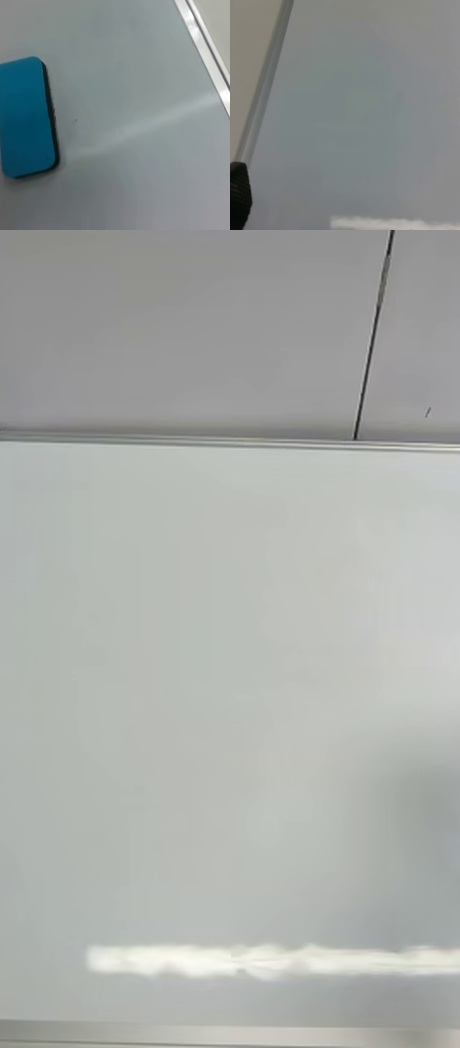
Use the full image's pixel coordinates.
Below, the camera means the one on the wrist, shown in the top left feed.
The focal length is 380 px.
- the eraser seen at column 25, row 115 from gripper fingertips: 0.287 meters
